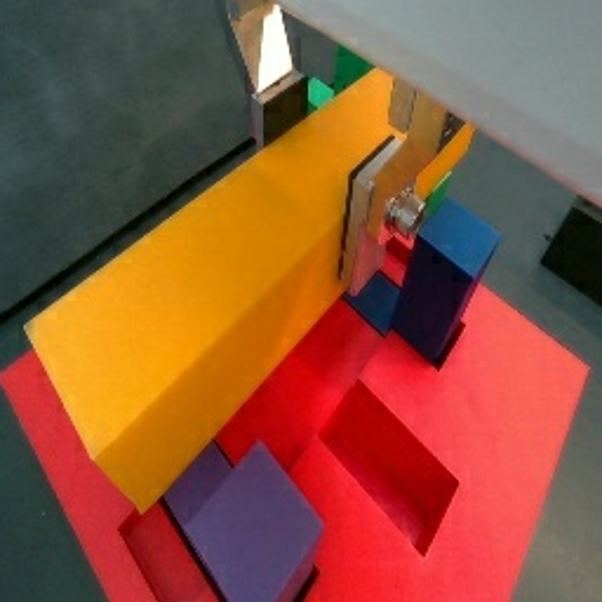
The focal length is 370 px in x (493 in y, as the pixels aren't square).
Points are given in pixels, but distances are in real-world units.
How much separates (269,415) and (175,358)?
0.373 feet

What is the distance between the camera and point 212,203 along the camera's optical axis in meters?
0.115

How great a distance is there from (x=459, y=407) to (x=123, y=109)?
30.9 centimetres

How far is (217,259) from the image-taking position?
10.5 centimetres

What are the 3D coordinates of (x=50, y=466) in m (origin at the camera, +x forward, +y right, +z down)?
(0.169, -0.113, 0.057)

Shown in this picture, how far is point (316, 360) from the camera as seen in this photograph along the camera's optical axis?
0.214 metres

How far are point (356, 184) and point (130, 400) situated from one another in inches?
2.85

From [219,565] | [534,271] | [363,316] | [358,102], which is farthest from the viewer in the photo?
[534,271]

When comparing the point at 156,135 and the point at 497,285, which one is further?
the point at 156,135

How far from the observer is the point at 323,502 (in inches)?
6.58

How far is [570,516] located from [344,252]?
0.208 metres

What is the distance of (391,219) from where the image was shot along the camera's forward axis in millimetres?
107

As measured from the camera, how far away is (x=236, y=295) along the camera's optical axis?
100mm

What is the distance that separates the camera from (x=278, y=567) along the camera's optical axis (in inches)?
4.01

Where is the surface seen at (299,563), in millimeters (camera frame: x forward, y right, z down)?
(104, 2, 55)

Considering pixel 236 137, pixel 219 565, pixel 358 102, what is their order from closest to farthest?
pixel 219 565
pixel 358 102
pixel 236 137

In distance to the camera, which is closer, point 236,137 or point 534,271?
point 534,271

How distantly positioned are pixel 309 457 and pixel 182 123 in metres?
0.269

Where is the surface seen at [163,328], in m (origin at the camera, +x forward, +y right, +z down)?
(0.093, -0.033, 0.005)

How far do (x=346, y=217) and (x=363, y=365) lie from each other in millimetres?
111

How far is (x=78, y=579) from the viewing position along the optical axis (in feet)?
0.638

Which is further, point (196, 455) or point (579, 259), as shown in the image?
point (579, 259)

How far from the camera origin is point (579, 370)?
207 mm
